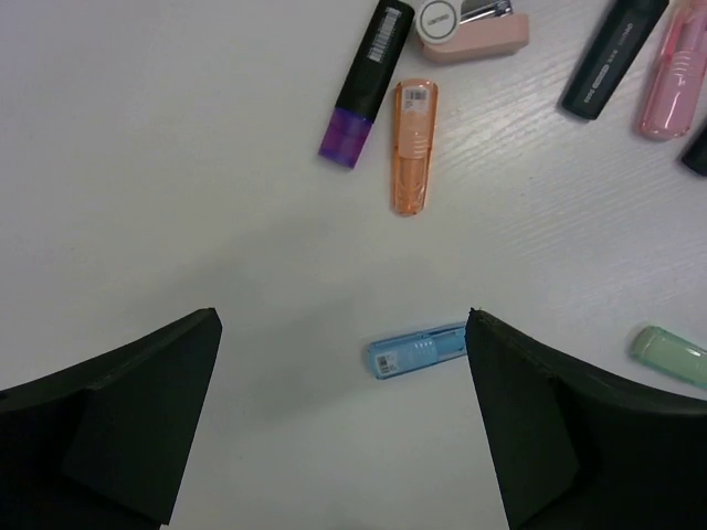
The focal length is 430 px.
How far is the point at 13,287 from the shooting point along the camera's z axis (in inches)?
13.06

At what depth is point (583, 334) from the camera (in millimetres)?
297

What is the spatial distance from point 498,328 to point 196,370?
9.0 cm

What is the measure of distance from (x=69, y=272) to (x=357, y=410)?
24.2cm

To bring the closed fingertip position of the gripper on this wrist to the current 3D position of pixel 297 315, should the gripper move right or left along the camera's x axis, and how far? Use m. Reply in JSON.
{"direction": "left", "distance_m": 0.037}

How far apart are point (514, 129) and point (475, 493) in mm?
265

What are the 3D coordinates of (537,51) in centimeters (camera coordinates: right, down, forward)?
(11.3, -13.4, 26.9)

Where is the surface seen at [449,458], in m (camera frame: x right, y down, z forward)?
(0.069, 0.145, 0.323)

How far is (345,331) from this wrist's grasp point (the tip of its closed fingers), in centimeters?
16.7

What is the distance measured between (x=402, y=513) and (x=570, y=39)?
35.5 cm

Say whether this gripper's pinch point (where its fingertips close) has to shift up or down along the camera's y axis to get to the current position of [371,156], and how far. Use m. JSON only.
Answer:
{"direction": "up", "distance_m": 0.092}

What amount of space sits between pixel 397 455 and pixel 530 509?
0.249 metres

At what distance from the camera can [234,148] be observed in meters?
0.297

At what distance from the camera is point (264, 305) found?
1.034 ft

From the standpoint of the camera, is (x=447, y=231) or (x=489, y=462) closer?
(x=447, y=231)

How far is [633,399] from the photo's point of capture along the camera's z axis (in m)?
0.070

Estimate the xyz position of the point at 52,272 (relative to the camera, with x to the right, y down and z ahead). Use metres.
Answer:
(-0.232, 0.005, 0.326)

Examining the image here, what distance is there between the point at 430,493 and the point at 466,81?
29.8 centimetres

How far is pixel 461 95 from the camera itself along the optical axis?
278mm

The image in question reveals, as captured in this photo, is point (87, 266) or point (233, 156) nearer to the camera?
point (233, 156)

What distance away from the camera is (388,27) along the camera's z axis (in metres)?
0.264

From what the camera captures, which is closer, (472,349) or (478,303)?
(472,349)

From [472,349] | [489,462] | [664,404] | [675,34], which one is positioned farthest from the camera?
[489,462]

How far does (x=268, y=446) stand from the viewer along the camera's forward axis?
33.5 cm

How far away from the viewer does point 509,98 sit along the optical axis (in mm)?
275

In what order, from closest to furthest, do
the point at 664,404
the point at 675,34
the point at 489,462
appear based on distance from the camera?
the point at 664,404
the point at 675,34
the point at 489,462

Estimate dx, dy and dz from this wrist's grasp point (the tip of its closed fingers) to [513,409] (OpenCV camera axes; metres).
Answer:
(0.044, 0.016, -0.046)
